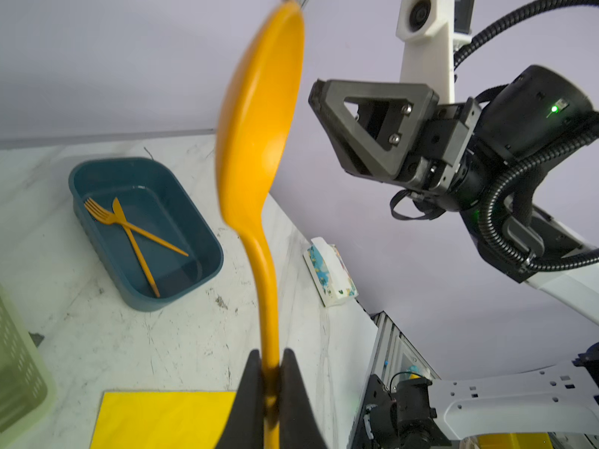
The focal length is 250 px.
- distant one of the point at <326, 89>, the point at <455, 298>: point at <455, 298>
- the point at <434, 162> to the point at <460, 344> straight line (cm): 71.7
- the point at <434, 162> camera depth (cm): 19.7
- nearer item, the point at <178, 302> vs the point at <55, 430>: point at <55, 430>
- Euclidean distance the point at <455, 298> to the point at <178, 302> (cm): 66.8
- farther item, the point at <492, 175> vs the point at <460, 344>: point at <460, 344>
- range the point at <492, 175> to the point at <326, 89> (cm): 18.4
